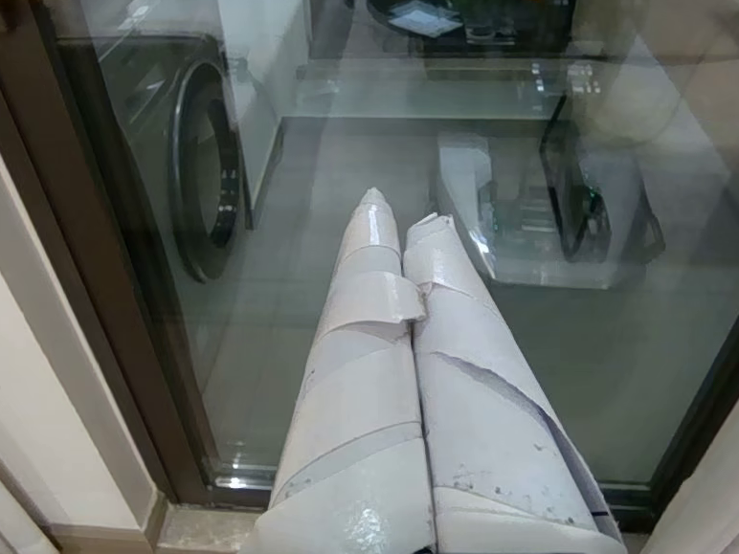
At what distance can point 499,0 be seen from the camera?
622 millimetres

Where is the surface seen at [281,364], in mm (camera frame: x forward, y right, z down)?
(1033, -146, 146)

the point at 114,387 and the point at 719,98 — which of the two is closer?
the point at 719,98

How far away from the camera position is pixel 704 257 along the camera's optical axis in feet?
2.68

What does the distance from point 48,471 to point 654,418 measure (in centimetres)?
105.5

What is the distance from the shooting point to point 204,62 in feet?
2.23

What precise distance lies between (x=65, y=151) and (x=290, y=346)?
0.45 meters

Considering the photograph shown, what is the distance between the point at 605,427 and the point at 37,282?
926 millimetres

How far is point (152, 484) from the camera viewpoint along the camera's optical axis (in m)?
1.26

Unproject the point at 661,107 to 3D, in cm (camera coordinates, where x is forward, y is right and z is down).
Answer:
(68.4, 31.2, -18.1)

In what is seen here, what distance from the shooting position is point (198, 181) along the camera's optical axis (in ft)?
2.60

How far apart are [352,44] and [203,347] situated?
22.30 inches

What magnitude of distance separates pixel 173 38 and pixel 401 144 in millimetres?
274

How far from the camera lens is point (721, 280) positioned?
840mm

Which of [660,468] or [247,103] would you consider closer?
[247,103]

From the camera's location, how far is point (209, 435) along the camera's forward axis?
1185mm

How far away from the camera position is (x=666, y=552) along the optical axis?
102.9 cm

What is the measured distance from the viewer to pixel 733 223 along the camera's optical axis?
0.78 meters

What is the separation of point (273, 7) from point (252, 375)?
24.44 inches

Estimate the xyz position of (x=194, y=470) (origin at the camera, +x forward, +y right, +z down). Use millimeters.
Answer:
(1226, -349, 386)

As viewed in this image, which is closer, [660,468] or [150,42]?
[150,42]
